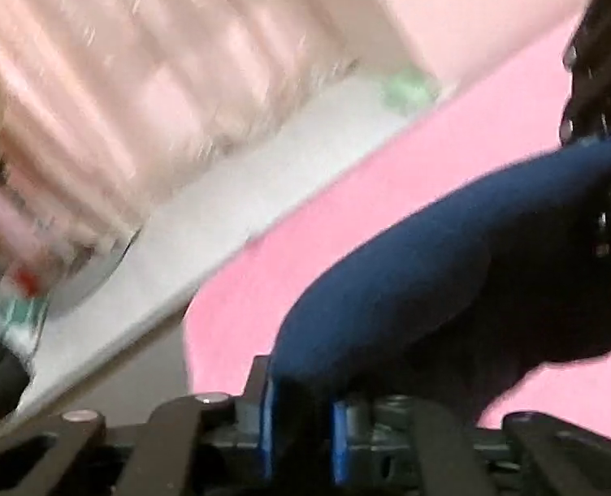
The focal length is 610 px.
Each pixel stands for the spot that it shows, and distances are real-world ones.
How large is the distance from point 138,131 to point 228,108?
301 millimetres

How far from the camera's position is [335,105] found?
67.90 inches

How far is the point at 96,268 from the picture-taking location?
174.7 cm

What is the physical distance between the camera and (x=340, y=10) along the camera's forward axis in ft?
5.166

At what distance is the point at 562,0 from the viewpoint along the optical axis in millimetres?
1183

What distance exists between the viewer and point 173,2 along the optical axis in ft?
5.729

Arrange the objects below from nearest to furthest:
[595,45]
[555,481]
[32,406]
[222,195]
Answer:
[555,481], [595,45], [32,406], [222,195]

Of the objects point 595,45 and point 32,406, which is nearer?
point 595,45

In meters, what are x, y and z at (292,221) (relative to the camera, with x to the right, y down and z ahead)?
(-0.028, -0.056, 1.261)

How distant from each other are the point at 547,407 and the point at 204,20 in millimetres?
1612

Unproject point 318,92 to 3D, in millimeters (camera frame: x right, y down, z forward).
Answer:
(41, -506, 1915)

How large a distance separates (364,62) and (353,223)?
83.2cm

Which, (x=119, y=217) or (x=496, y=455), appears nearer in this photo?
(x=496, y=455)

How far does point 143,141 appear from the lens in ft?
6.135

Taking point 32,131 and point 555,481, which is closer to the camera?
point 555,481

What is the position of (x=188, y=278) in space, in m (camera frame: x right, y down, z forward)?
(-0.263, 0.070, 1.343)

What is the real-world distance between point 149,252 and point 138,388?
42.6 cm

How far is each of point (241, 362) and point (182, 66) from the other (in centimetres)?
120.0

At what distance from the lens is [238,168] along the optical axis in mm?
1794

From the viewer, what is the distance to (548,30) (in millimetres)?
1217

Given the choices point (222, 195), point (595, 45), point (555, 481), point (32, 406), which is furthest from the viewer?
point (222, 195)

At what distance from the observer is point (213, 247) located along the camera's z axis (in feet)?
4.629

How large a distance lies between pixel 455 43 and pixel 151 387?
1053 mm
